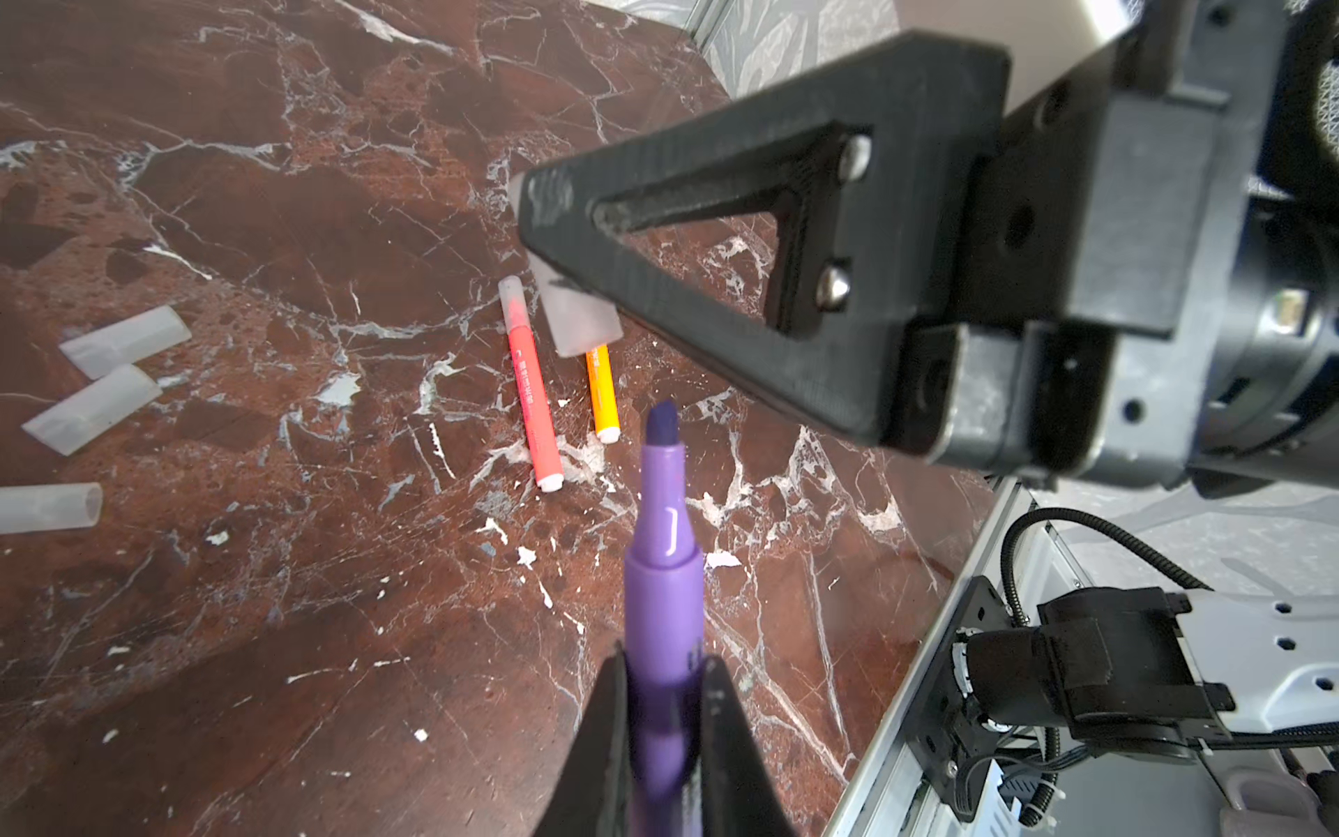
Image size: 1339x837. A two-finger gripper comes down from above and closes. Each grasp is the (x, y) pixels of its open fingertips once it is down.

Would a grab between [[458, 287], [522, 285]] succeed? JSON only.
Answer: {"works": false, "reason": "off_balance"}

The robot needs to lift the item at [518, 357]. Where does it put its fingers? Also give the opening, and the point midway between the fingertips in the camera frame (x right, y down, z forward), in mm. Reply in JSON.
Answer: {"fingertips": [[497, 383], [554, 382]], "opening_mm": 36, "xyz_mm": [-88, -20, 295]}

